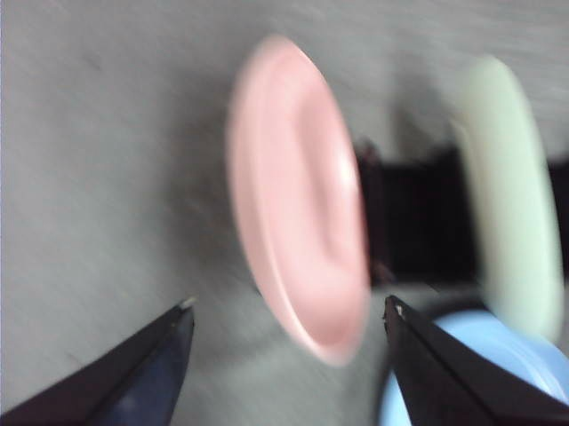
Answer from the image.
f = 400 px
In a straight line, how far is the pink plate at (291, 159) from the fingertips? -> roughly 6.5 in
